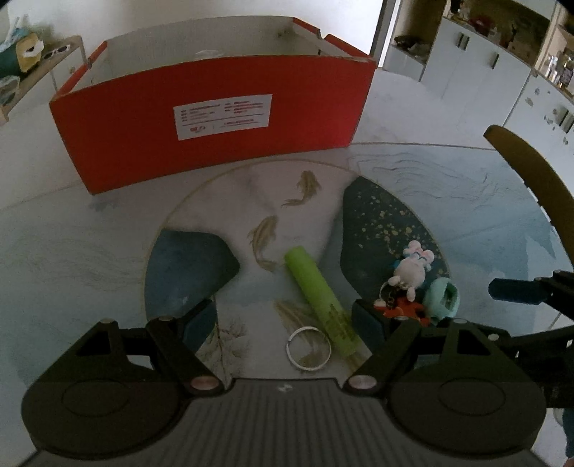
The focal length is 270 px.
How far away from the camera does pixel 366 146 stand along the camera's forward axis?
282 millimetres

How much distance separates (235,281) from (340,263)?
7.6 centimetres

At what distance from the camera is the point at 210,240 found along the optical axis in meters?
0.192

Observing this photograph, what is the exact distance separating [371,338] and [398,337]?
27 mm

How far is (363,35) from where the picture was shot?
0.924 meters

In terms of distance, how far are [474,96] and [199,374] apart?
2308 millimetres

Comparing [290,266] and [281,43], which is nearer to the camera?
[290,266]

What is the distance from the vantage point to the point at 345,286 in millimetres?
182

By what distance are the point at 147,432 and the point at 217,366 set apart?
11.3cm

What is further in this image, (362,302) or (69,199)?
(69,199)

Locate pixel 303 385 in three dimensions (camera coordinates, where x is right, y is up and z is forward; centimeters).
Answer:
(0.5, -3.5, 5.7)

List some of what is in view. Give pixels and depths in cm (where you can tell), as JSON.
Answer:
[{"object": "red box", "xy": [215, 122], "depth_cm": 19.6}, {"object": "metal ring", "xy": [309, 347]}, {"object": "green tube", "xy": [318, 301], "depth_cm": 16.2}]

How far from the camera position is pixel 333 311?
0.158 metres

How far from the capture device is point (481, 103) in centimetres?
140.9

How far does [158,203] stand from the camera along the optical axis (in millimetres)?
207

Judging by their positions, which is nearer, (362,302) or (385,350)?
(385,350)

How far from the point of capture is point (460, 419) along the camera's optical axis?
0.121 feet

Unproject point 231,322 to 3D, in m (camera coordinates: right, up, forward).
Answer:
(-0.033, -0.053, 0.160)
